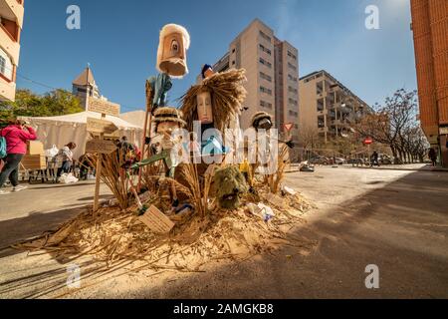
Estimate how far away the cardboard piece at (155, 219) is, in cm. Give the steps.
Edge pixels: (145, 210), (169, 231)
True span ~ 26.2 cm
Apparent span = sqrt((169 - 145)**2 + (231 - 210)**2) = 32 px
Focal length ~ 180 px
Depth = focal length * true span / apparent span = 180 * 26.2 / 32 = 147.4 cm
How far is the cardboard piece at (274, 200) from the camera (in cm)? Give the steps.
Edge pixels: (266, 196), (284, 203)
True span ~ 24.1 cm
Apparent span = sqrt((284 - 266)**2 + (203 - 196)**2) = 19 px
Depth = focal length * true span / apparent span = 180 * 24.1 / 19 = 228.3 cm
